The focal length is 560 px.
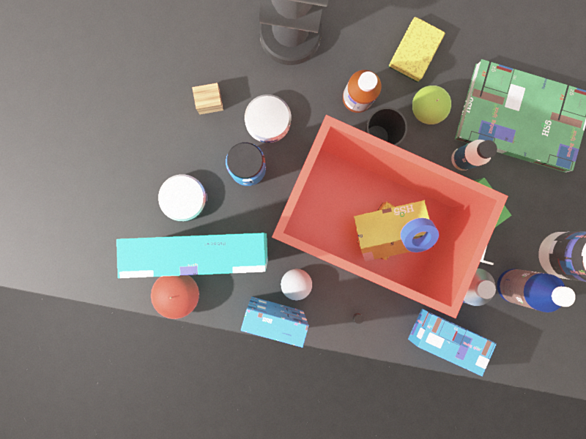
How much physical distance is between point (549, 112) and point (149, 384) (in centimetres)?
155.2

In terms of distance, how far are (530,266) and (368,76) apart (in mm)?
479

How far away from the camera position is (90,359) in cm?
196.7

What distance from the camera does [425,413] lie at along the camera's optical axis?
200.2 centimetres

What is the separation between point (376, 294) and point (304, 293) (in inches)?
5.83

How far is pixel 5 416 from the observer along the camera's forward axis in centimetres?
195.3

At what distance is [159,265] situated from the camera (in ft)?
2.495

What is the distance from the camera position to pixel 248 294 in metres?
1.053

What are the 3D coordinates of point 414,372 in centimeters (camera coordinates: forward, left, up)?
(200.4, -43.1, -54.2)

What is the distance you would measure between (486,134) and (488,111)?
4.2cm

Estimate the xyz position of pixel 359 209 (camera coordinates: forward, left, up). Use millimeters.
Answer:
(1061, -125, 19)

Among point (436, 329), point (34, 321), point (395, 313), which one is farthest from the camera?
point (34, 321)

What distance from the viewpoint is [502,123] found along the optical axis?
1.048m

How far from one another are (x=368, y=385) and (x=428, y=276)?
1.093m

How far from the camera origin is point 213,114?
105.9 cm

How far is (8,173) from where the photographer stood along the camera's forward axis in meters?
1.044

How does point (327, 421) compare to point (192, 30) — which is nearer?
point (192, 30)

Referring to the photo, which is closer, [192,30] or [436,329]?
[436,329]

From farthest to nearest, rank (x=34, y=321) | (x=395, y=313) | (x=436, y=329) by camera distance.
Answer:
(x=34, y=321)
(x=395, y=313)
(x=436, y=329)

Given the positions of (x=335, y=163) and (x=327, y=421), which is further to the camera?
(x=327, y=421)

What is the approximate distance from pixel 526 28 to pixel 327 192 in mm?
497

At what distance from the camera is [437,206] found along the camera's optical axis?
1066 mm

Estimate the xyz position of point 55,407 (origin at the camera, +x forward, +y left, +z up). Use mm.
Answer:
(1959, 825, -655)
